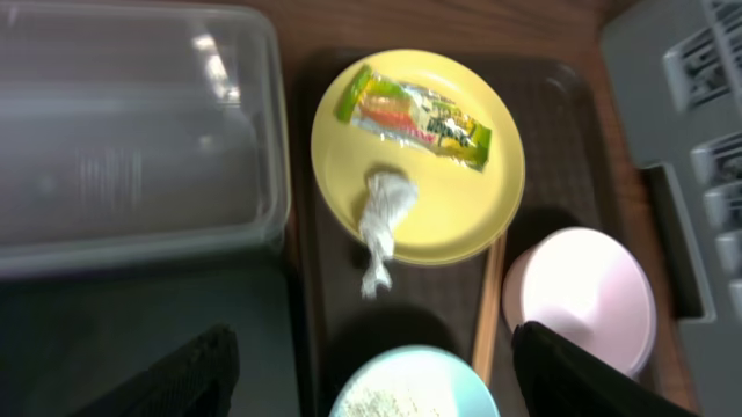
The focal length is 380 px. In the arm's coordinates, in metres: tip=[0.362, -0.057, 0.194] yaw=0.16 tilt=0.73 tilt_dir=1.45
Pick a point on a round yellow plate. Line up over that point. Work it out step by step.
Round yellow plate: at (462, 213)
Going straight down, the gripper lands at: (308, 314)
Gap right in the picture ≈ 0.128 m
Gap up in the picture ≈ 0.085 m
Picture right, in the arm's axes = (cos(yaw), sin(yaw)) = (cos(0.16), sin(0.16)) = (0.987, 0.159)
Picture up, in the arm's axes = (-sin(yaw), cos(yaw)) = (-0.159, 0.987)
Move = gap right × picture right + gap up × picture up = 0.128 × (0.987, 0.159) + 0.085 × (-0.159, 0.987) = (0.113, 0.104) m
New position = tip + move = (0.362, -0.057) + (0.113, 0.104) = (0.475, 0.047) m
Distance to move = √(0.113² + 0.104²) = 0.154 m
Lined up already (within 0.02 m)? 0.154 ≥ 0.02, so no
